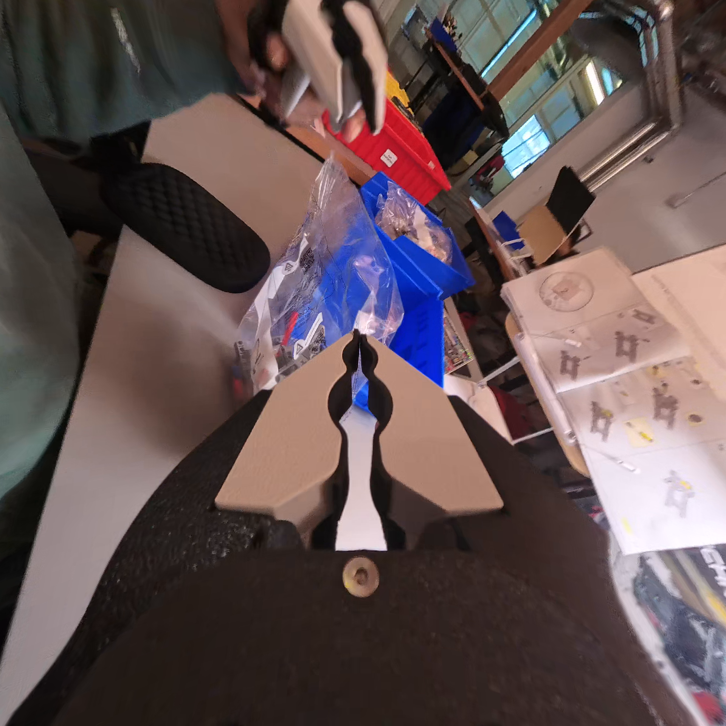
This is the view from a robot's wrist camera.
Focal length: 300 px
So how far is the bag located at (326, 275) from the red bin located at (404, 157)? Round it.
Answer: Roughly 84 centimetres.
So how far is the grey table located at (157, 353) from the black armrest located at (184, 228)? Round it.
Answer: Roughly 16 centimetres.
So how far is point (310, 443) from point (258, 37)? Round it.
Answer: Roughly 27 centimetres.
So how far is the instruction booklet located at (628, 393) from point (273, 26)? Round it.
Answer: Roughly 62 centimetres.
So how far is point (688, 101) from point (705, 0)? Round it.
Answer: Roughly 105 centimetres.
